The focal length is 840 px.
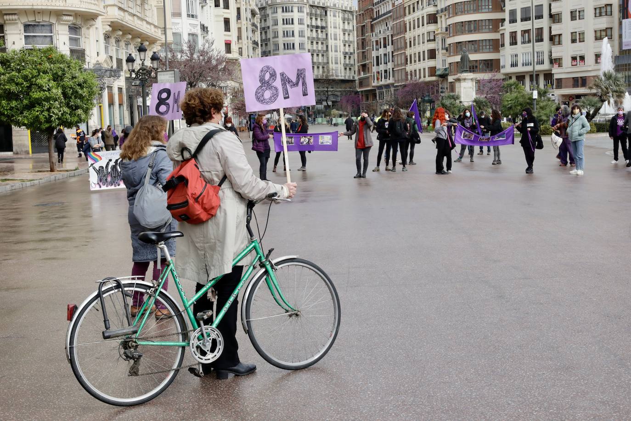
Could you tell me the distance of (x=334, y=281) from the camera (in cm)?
823

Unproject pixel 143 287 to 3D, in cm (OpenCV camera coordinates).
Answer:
(-97, 44, 475)

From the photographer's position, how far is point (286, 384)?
5.07 m

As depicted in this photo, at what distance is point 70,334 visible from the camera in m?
4.48

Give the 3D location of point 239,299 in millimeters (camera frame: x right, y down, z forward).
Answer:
(-660, 771, 7324)

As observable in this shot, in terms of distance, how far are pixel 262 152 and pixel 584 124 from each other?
823 cm

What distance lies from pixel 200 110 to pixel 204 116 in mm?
41

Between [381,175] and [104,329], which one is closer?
[104,329]

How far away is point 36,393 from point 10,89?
25750mm

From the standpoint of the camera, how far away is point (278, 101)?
9.45 meters

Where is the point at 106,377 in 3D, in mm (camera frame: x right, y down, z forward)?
(-1153, 920, 4664)

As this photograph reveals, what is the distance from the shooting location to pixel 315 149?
88.0 ft

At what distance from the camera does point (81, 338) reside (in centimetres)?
454

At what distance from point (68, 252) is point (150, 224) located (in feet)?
16.8

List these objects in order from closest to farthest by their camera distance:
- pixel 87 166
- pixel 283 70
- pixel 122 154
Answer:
pixel 122 154
pixel 283 70
pixel 87 166

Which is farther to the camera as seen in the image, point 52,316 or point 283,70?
point 283,70

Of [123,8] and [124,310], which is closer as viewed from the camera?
[124,310]

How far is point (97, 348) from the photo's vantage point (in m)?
4.63

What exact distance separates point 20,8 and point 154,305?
4067 cm

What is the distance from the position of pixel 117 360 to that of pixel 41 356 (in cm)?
135

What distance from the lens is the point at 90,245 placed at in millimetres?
11258

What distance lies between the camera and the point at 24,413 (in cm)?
468

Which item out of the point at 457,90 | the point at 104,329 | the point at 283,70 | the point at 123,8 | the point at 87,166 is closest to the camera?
the point at 104,329
